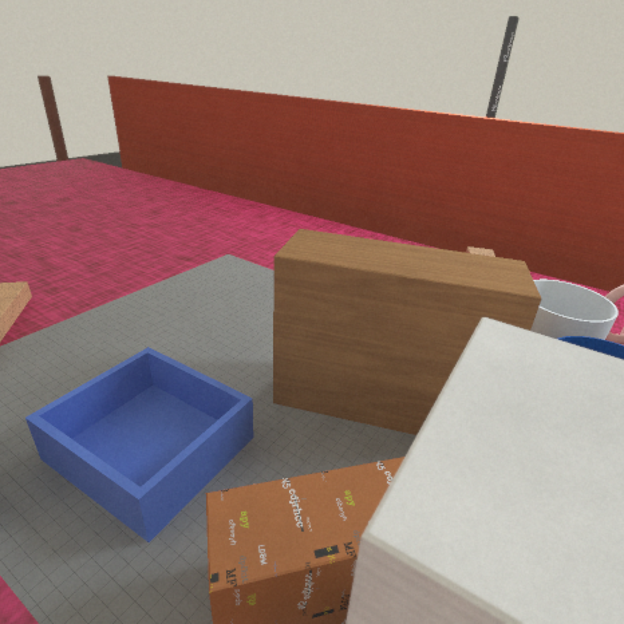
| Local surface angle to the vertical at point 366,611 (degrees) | 0 |
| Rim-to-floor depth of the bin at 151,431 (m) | 0.033 |
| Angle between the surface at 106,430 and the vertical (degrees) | 90 |
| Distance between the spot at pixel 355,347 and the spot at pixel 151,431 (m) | 0.161 |
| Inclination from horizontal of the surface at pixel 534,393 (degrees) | 0 |
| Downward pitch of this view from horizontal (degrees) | 30 |
